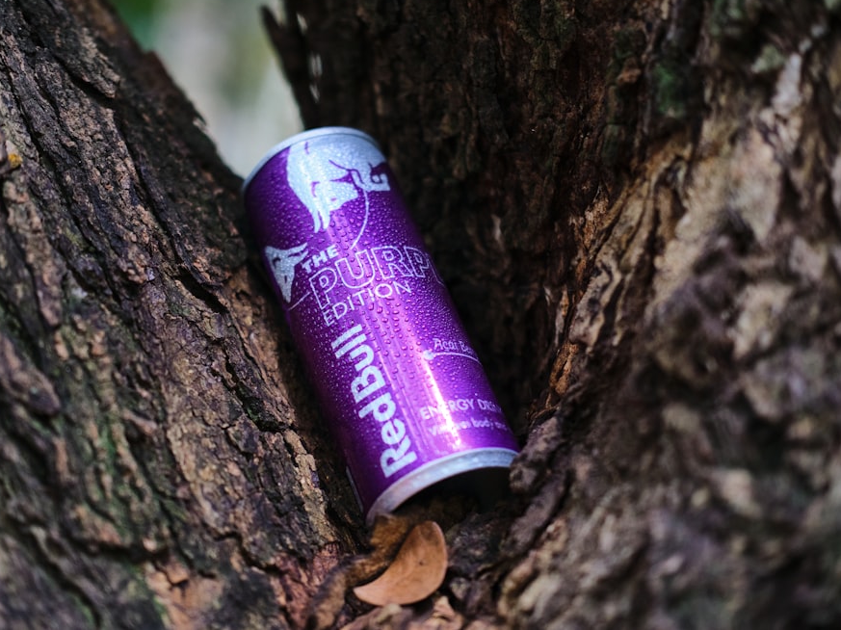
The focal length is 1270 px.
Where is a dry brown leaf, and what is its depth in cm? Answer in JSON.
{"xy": [410, 569], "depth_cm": 40.6}
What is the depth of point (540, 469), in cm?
40.1
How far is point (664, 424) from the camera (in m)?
0.366
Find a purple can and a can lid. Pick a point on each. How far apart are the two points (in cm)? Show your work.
Purple can: at (373, 318), depth ≈ 44.3 cm
Can lid: at (302, 139), depth ≈ 47.8 cm
Difference across the image ≈ 7.2 cm
Depth difference = 47.8 - 44.3 = 3.5 cm
Distance = √(difference across the image² + depth difference²) = √(7.2² + 3.5²) = 8.0 cm
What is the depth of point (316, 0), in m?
0.570
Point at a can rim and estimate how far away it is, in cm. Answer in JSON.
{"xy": [437, 476], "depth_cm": 42.2}
